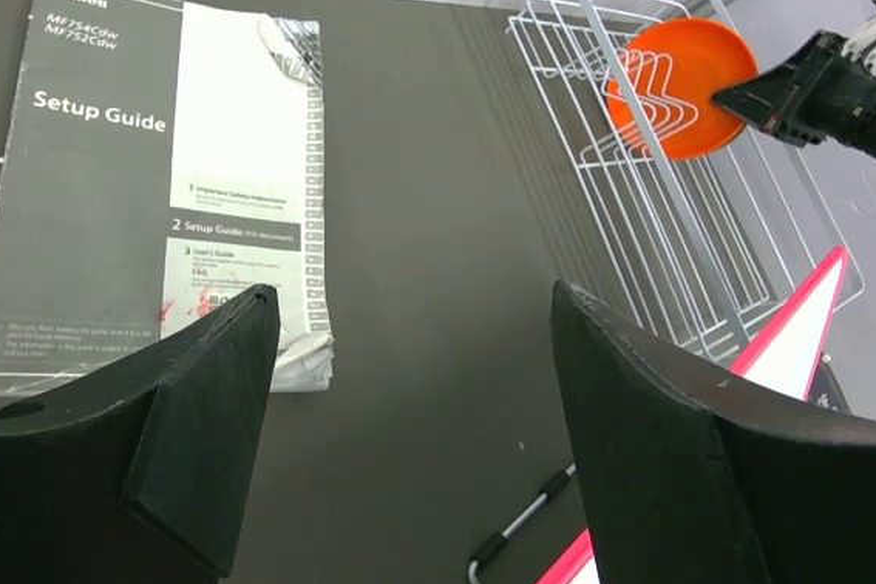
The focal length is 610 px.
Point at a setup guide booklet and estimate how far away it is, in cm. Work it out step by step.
Position in the image: (161, 181)
Endpoints: (0, 179), (323, 235)
Apparent span = √((323 - 0)² + (235 - 179)²) = 328 px
Physical span ≈ 18.2 cm
Distance = focal length × physical span / apparent span = 610 × 18.2 / 328 = 33.8 cm
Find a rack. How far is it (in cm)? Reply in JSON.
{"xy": [725, 234], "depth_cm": 75.0}
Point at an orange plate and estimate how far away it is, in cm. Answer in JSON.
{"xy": [711, 56], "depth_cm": 63.5}
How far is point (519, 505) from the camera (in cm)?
42.7
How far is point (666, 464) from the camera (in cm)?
7.9
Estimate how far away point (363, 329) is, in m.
0.408
